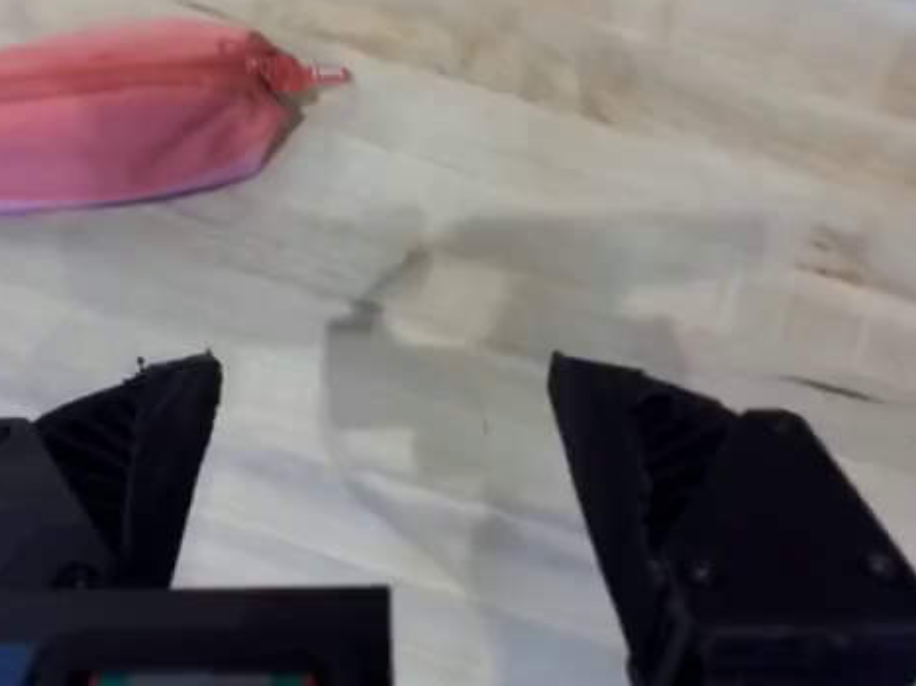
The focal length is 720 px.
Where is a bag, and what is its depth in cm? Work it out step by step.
Pixel: (57, 116)
Edge pixels: (57, 37), (85, 207)
Size in the image = √((85 − 57)² + (207 − 37)²) = 172 px
Actual size ≈ 8.2 cm
Distance from the camera = focal length × actual size ÷ size in the image = 720 × 8.2 ÷ 172 = 34.3 cm
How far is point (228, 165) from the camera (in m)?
0.364
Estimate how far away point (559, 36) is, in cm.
38.5
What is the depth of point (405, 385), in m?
0.407
